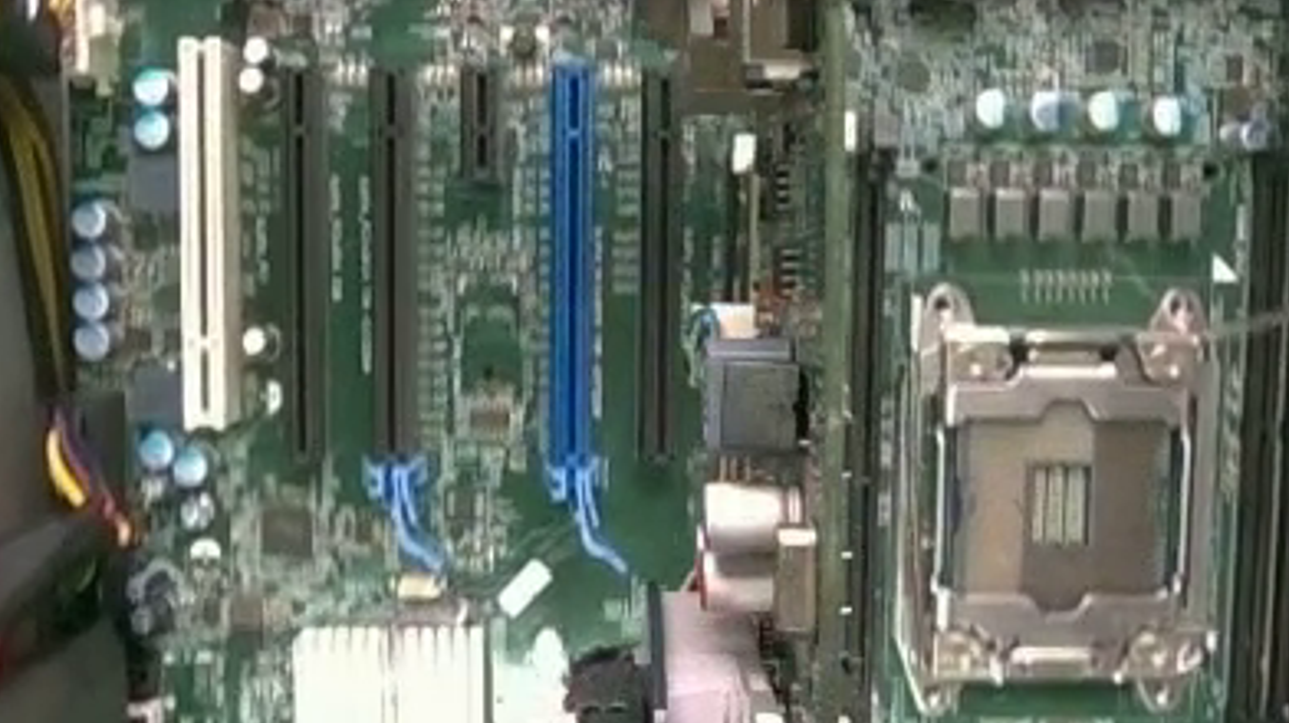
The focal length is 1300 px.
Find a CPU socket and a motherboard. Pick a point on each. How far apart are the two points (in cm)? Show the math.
CPU socket: at (1053, 448), depth ~ 30.3 cm
Motherboard: at (462, 307), depth ~ 29.9 cm
Gap across the image ~ 14.2 cm
Depth gap = 30.3 - 29.9 = 0.4 cm
Straight-line distance = sqrt(gap across the image**2 + depth gap**2) = sqrt(14.2**2 + 0.4**2) = 14.2 cm
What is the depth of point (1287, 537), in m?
0.30
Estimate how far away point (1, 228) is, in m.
0.28
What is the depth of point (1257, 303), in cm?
30.0
